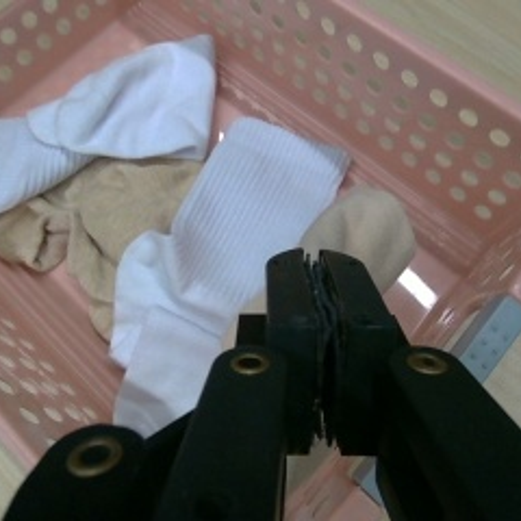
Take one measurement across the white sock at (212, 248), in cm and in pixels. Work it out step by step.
Actual size ~ 15.1 cm
Edges: (124, 379), (290, 135)
Apparent size = sqrt((290 - 124)**2 + (379 - 135)**2) = 295 px
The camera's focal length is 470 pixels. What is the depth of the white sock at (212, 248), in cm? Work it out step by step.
Depth = focal length * actual size / apparent size = 470 * 15.1 / 295 = 24.1 cm
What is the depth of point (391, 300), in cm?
24.1
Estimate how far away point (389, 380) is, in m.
0.07
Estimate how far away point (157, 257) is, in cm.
22.1
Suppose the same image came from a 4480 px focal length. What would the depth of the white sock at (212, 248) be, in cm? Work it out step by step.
Depth = focal length * actual size / apparent size = 4480 * 15.1 / 295 = 229.3 cm
